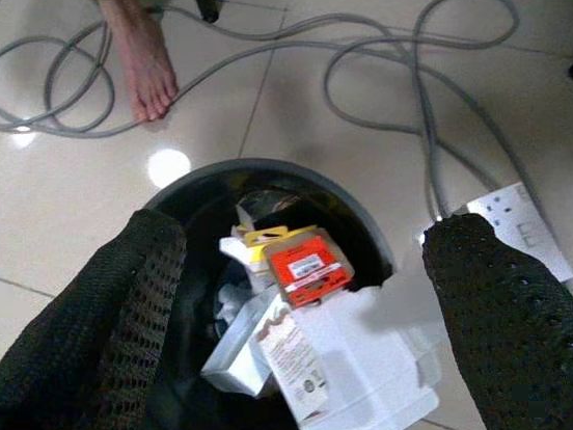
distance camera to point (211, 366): 16.2 inches
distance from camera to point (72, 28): 27.7 inches
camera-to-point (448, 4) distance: 24.7 inches
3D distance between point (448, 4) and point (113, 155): 22.1 inches
